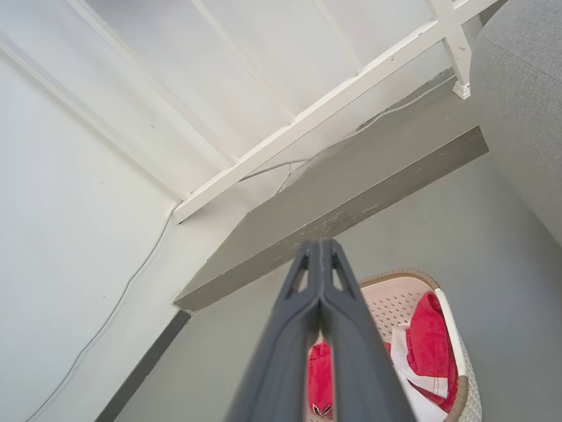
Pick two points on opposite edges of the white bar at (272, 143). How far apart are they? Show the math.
True span: about 81.8 cm
Endpoints: (174, 213), (440, 26)
Span in pixels = sqrt((440 - 174)^2 + (213 - 26)^2) = 325 px
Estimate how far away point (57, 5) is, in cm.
75.5
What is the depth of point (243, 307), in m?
0.903
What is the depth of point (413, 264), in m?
0.639
